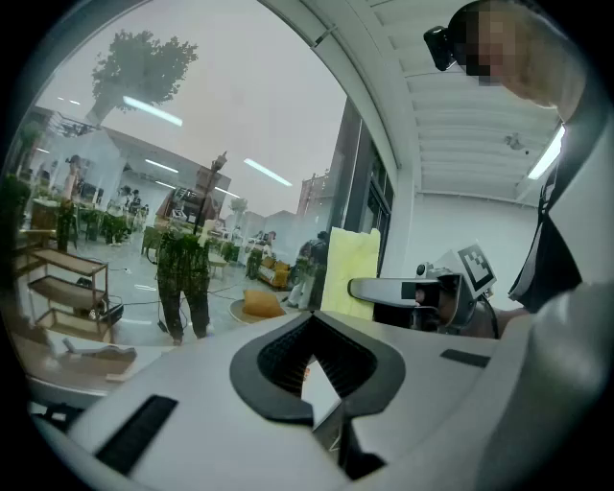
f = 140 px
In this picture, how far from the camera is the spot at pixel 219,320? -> 54.7 cm
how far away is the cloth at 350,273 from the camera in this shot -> 16.2 cm
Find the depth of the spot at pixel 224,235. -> 61.4 cm
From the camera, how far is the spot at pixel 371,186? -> 115.1 cm
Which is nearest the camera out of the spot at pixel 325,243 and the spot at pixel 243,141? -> The spot at pixel 243,141
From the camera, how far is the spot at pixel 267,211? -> 76.7 cm
